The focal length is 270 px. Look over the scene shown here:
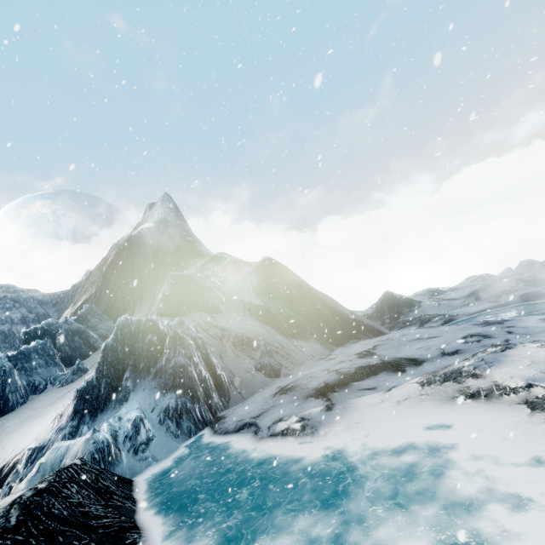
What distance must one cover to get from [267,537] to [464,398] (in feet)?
17.4

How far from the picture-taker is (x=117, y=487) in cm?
657

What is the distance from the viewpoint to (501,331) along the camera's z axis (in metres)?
11.9

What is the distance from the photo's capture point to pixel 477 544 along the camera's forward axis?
10.8ft

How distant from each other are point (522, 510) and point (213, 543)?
15.2 ft

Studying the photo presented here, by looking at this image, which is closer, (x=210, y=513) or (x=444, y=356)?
(x=210, y=513)

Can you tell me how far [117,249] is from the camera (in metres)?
39.8

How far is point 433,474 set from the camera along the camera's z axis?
15.4 feet

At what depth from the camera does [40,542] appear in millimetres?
4293

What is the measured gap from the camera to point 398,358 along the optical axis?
11.4 meters

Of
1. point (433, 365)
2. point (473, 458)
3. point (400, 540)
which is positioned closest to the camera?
point (400, 540)

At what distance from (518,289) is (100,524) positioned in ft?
96.1

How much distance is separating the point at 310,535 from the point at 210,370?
35.8ft

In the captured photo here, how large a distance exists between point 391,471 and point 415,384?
3.85 meters

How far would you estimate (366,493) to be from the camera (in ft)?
15.6

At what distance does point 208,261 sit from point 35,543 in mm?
30255

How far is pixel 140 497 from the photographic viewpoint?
6723 millimetres

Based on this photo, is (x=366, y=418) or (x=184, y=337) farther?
(x=184, y=337)

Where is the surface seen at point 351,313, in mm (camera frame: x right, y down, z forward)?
(7520, 3943, 26016)

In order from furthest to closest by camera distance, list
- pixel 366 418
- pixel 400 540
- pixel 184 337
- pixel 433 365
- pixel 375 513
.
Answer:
pixel 184 337 → pixel 433 365 → pixel 366 418 → pixel 375 513 → pixel 400 540

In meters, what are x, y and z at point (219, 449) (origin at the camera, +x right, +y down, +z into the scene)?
(-1.69, 5.62, 8.67)

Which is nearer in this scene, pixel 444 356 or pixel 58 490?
pixel 58 490

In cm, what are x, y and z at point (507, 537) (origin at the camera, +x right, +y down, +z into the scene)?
(281, 317, 325)
